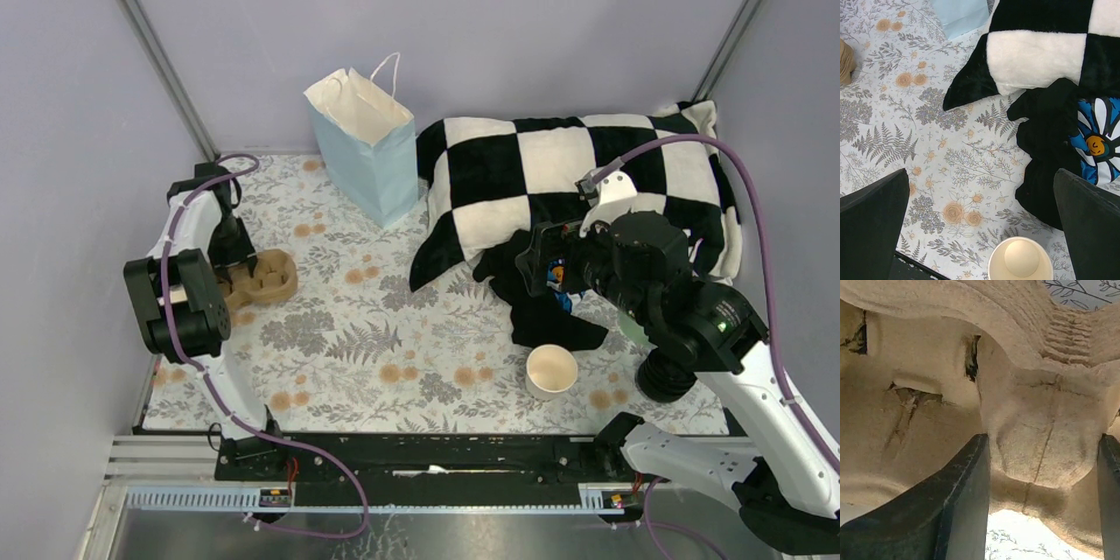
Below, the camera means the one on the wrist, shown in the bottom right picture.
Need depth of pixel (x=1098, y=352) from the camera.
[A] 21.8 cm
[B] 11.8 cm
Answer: [B] 11.8 cm
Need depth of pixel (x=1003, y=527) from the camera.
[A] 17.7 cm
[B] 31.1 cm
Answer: [B] 31.1 cm
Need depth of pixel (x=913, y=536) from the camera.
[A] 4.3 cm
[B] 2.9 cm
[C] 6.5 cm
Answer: [C] 6.5 cm
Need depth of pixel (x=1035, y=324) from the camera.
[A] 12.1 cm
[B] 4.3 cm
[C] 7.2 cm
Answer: [A] 12.1 cm
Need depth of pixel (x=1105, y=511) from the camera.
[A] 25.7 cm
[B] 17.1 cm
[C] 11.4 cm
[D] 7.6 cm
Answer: [C] 11.4 cm
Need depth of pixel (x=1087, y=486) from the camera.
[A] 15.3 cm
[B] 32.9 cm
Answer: [A] 15.3 cm
